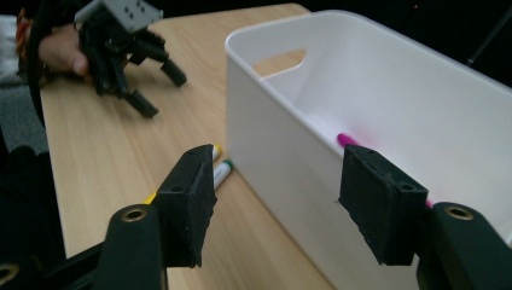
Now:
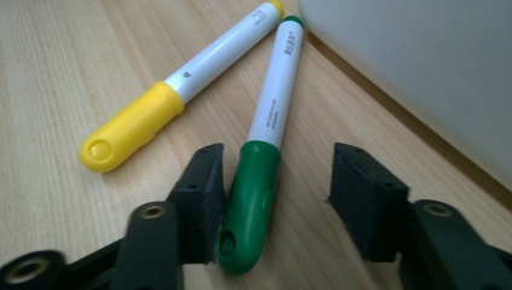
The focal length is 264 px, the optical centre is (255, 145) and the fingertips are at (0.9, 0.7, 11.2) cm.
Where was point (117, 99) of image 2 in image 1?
[135, 194]
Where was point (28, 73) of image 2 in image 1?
[89, 177]
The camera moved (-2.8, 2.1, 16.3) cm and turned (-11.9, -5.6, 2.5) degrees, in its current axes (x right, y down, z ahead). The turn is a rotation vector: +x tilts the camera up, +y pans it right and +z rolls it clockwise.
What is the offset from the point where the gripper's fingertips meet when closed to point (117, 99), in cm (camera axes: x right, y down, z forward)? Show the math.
Match in image 1: (135, 194)
Lens distortion: small
Corrected for the turn = (135, 194) rotated by (11.9, 5.6, -2.5) degrees = (168, 142)
Shift in x = 168 − 117 = 51 px
Pixels from centre = 168 − 255 = -87 px
Depth = (focal length × move right − pixels from centre × move ahead) ÷ shift = (264 × (-2.8) − (-87) × 16.3) ÷ 51 = (-739.2 − (-1418.1)) ÷ 51 = 678.9 ÷ 51 = 13.3 cm
Right of the camera = (x − centre x) × depth ÷ focal length = (117 − 255) × 13.3 ÷ 264 = -7.0 cm
Down from the camera = (y − centre y) × depth ÷ focal length = (99 − 145) × 13.3 ÷ 264 = -2.3 cm
From the fingertips = (right, down, depth) − fingertips = (-7.0, -2.3, 13.3) − (0.9, 0.7, 11.2) = (-7.9, -3.0, 2.1) cm
Between the fingers? no
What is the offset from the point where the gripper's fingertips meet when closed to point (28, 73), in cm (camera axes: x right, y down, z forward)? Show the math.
Match in image 1: (89, 177)
Lens distortion: small
Corrected for the turn = (89, 177) rotated by (11.9, 5.6, -2.5) degrees = (124, 128)
Shift in x = 124 − 28 = 96 px
Pixels from centre = 124 − 255 = -131 px
Depth = (focal length × move right − pixels from centre × move ahead) ÷ shift = (264 × (-2.8) − (-131) × 16.3) ÷ 96 = (-739.2 − (-2135.3)) ÷ 96 = 1396.1 ÷ 96 = 14.5 cm
Right of the camera = (x − centre x) × depth ÷ focal length = (28 − 255) × 14.5 ÷ 264 = -12.5 cm
Down from the camera = (y − centre y) × depth ÷ focal length = (73 − 145) × 14.5 ÷ 264 = -4.0 cm
From the fingertips = (right, down, depth) − fingertips = (-12.5, -4.0, 14.5) − (0.9, 0.7, 11.2) = (-13.4, -4.7, 3.3) cm
Between the fingers? no
